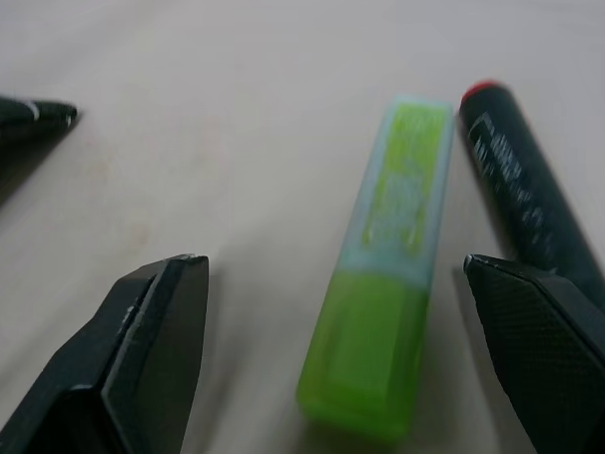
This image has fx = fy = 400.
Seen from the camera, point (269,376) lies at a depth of 0.091 m.
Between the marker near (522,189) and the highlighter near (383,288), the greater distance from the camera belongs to the marker.
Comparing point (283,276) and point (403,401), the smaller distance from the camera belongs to point (403,401).
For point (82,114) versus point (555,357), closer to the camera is point (555,357).
